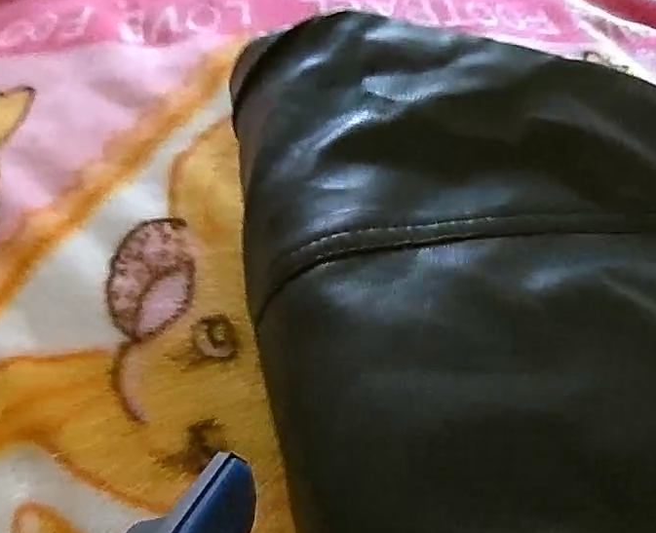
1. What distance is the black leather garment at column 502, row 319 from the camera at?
The depth is 0.166 meters.
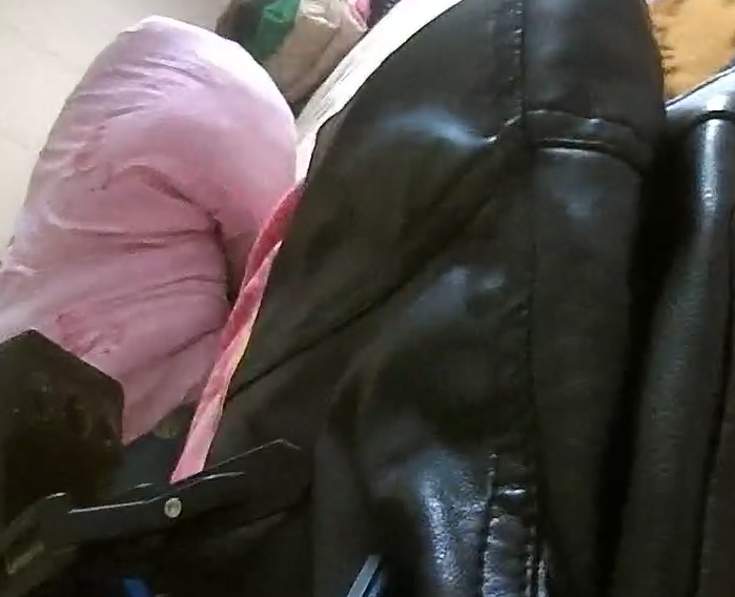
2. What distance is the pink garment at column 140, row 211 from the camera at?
The depth is 0.863 meters.
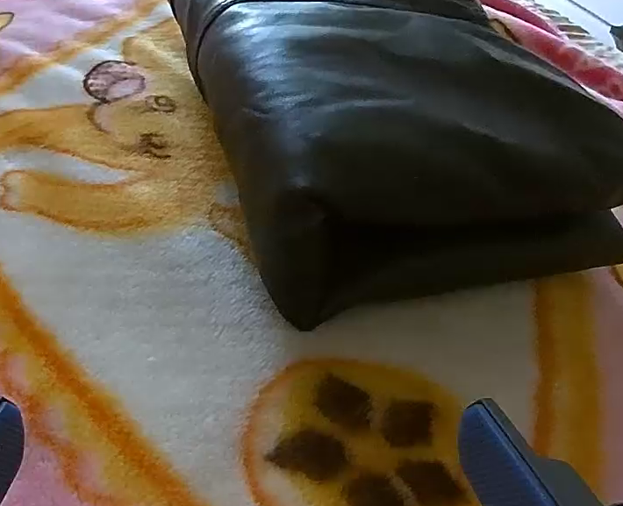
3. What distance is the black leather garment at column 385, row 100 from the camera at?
The depth is 0.215 meters.
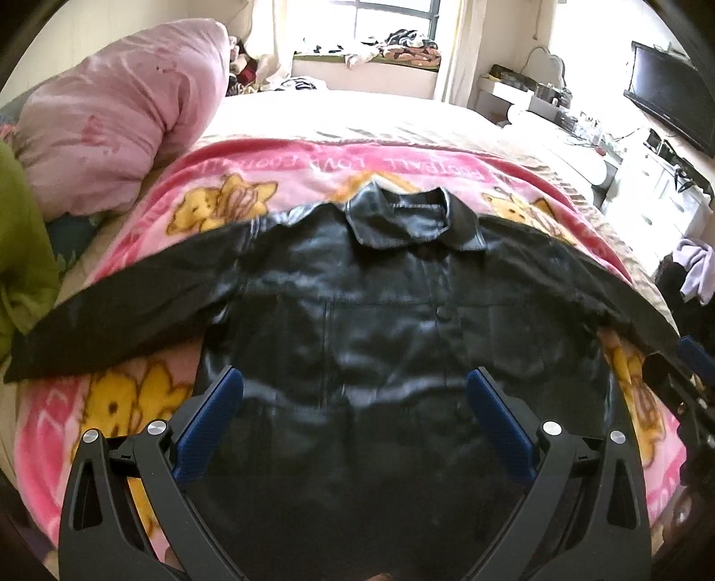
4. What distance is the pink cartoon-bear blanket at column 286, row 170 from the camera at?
The depth is 0.500 meters.
